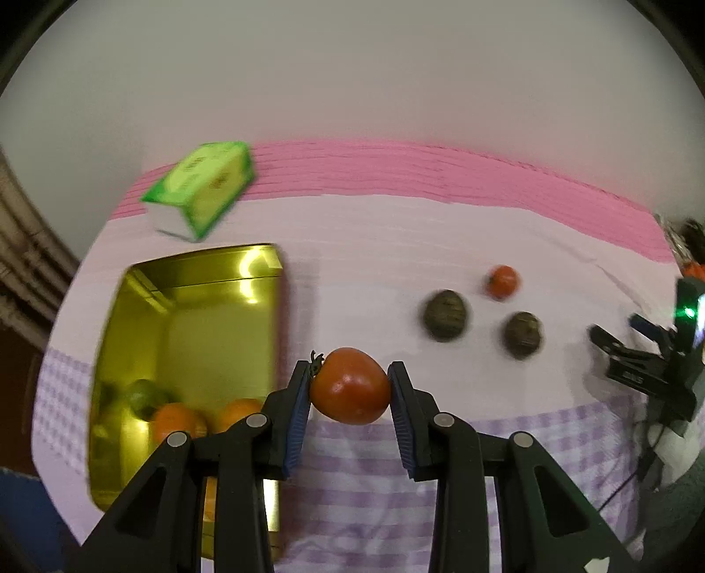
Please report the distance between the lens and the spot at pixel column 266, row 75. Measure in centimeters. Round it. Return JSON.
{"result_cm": 28}

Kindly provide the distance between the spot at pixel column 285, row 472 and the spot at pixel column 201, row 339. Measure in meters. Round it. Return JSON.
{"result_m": 0.19}

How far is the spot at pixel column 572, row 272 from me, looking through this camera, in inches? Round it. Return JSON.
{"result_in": 10}

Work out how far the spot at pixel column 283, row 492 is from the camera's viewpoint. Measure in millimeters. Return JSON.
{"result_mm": 157}

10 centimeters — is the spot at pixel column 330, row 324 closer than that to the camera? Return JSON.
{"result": false}

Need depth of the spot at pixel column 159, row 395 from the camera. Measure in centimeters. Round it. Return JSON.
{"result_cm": 17}

